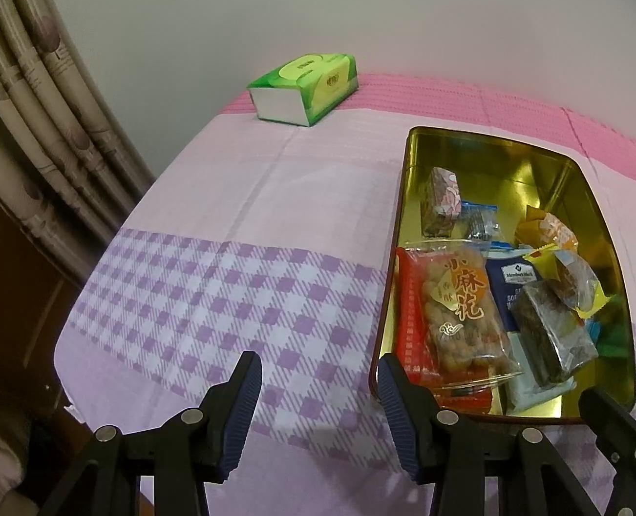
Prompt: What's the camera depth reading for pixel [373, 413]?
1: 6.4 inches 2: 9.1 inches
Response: 1

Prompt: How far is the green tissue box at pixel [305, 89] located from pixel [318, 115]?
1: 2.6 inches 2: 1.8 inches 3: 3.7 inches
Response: 2

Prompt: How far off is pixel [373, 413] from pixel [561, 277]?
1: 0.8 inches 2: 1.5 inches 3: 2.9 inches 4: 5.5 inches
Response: 4

